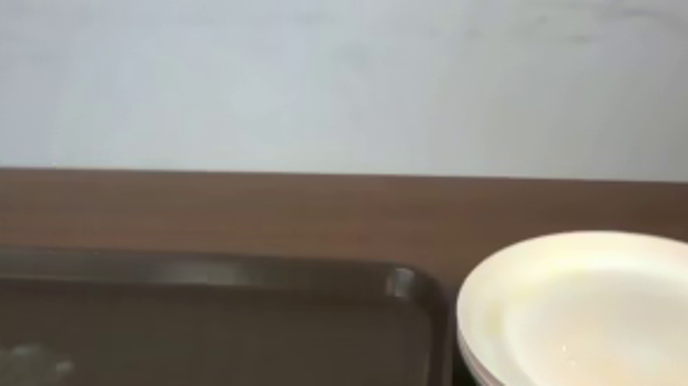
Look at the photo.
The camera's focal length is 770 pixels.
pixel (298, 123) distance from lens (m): 0.627
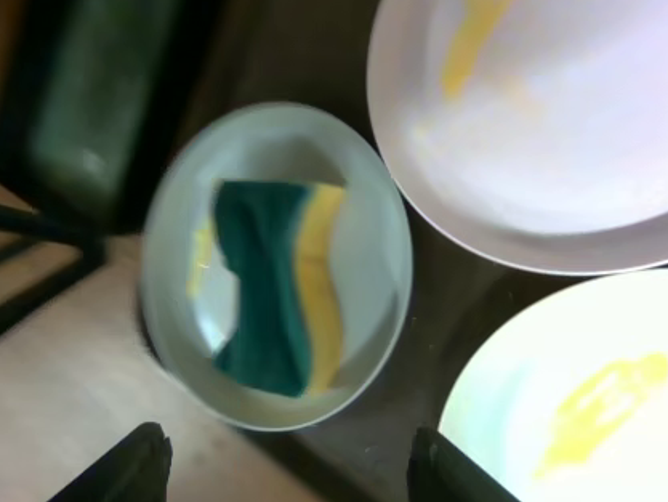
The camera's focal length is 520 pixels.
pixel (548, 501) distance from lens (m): 0.242
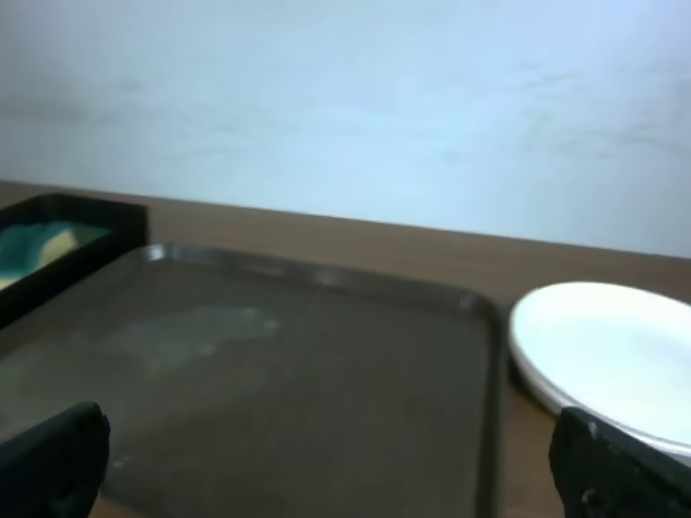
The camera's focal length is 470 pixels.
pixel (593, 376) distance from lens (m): 0.367
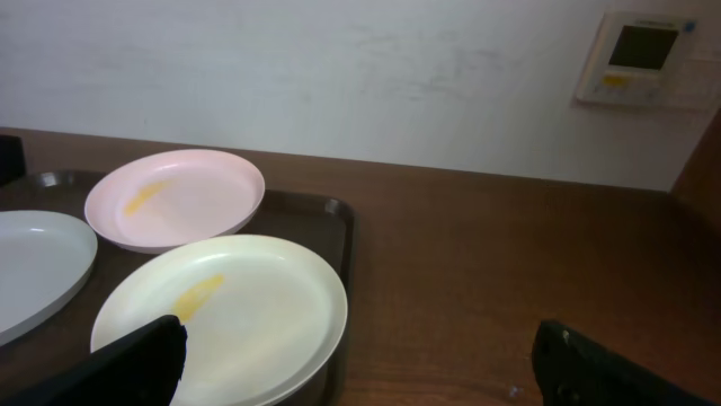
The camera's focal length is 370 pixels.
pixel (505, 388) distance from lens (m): 0.275
